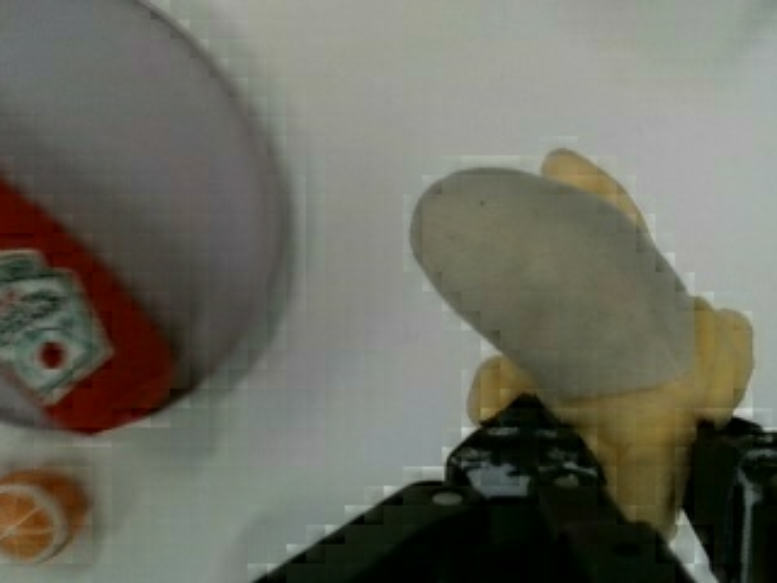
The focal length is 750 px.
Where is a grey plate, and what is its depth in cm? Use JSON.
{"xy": [86, 95], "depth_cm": 38.0}
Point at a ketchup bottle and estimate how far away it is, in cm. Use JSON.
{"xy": [44, 309], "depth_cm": 33.6}
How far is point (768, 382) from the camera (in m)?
0.402
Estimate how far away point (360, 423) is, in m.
0.402
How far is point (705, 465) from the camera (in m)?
0.148
